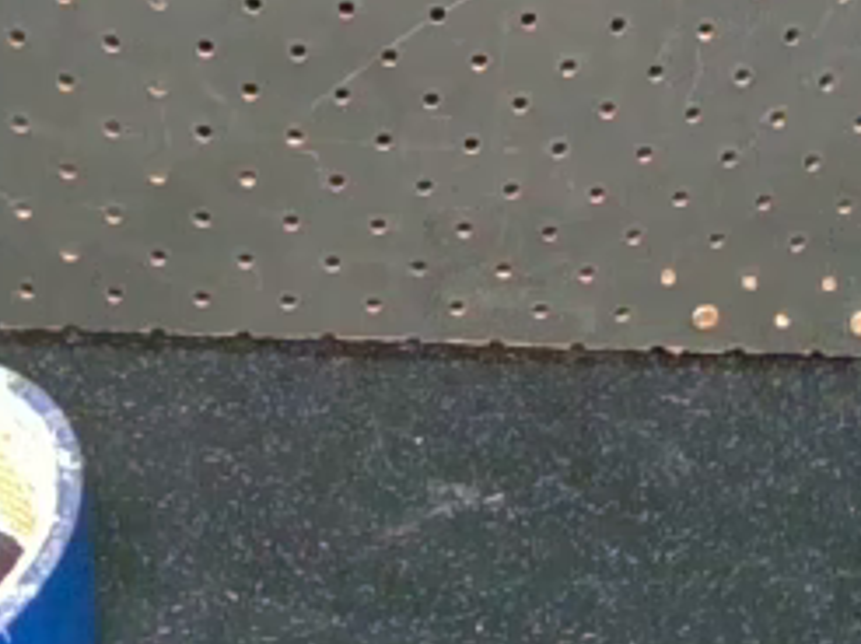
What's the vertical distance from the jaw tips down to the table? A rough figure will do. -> 15 centimeters
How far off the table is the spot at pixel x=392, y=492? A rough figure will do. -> 0 centimeters
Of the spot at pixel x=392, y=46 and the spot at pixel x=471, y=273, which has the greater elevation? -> The spot at pixel x=392, y=46
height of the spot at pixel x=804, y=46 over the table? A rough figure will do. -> 10 centimeters
